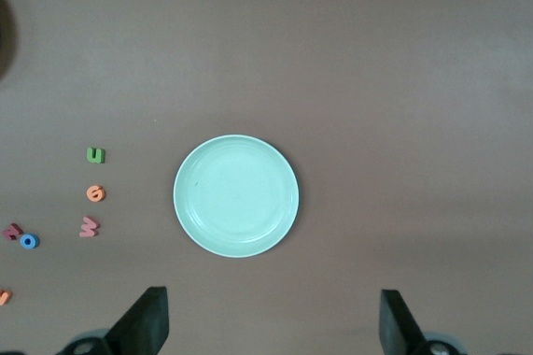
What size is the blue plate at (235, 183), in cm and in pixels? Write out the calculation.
True size ≈ 19.8 cm
Opposite edges: (192, 152), (280, 239)
Size in the image = √((280 - 192)² + (239 - 152)²) = 124 px
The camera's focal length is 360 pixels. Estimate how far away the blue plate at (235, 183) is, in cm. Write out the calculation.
Depth = focal length × true size / size in the image = 360 × 19.8 / 124 = 57.5 cm
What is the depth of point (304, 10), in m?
0.56
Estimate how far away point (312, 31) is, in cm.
56.4
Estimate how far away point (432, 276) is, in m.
0.62
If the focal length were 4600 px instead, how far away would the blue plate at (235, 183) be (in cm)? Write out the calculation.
Depth = focal length × true size / size in the image = 4600 × 19.8 / 124 = 734.5 cm
